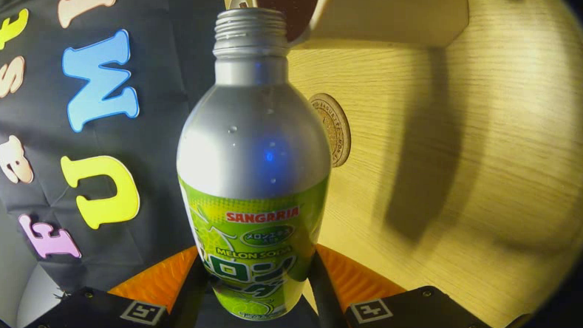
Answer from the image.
Operator: Is the spot at pixel [96, 83] further back in the scene than the silver bottle at pixel [252, 143]?
Robot: Yes.
Operator: Find the real distance, not the image one, between the silver bottle at pixel [252, 143] and the spot at pixel [378, 264]. (Unit: inches) Digits only.
Robot: 11.2
Operator: What's the depth to the spot at pixel [459, 216], in inches? Digits only.
Robot: 6.2
Operator: what depth is the spot at pixel [268, 41] at
(Unit: inches) Digits only.
Robot: 3.0
Operator: Which is more close to camera, the spot at pixel [378, 264] or the spot at pixel [252, 193]?
Robot: spot at pixel [252, 193]
